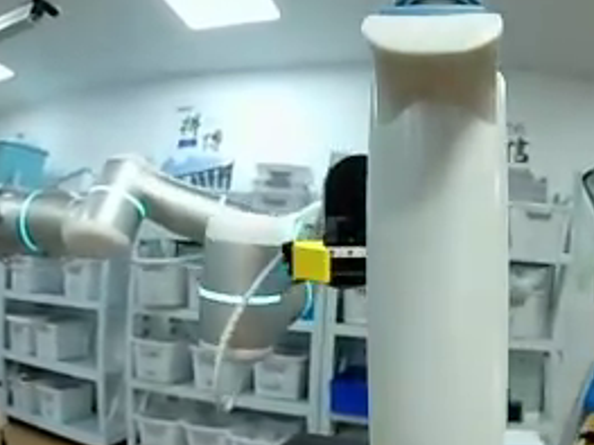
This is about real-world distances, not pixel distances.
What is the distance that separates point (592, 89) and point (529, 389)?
195.0cm

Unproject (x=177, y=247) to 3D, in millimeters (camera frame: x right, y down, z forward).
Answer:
(-805, 137, 3126)

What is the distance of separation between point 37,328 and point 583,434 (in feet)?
10.92

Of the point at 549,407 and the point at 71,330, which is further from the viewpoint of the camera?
the point at 71,330

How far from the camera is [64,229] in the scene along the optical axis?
832 millimetres

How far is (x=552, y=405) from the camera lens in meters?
2.20

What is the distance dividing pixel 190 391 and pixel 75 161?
2292 mm

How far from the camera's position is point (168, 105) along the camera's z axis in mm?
3475

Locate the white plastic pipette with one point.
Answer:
[437, 303]

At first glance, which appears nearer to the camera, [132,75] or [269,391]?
[269,391]

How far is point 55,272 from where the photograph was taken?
10.168ft

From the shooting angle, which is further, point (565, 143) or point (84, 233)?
point (565, 143)

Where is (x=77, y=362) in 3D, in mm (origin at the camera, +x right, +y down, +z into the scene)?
(-1533, 829, 2893)

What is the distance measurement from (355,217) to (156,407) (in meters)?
2.73

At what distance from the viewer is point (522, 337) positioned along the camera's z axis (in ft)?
6.48

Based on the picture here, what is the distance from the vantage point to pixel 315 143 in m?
3.02

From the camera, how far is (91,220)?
815 mm

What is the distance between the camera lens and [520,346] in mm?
1940
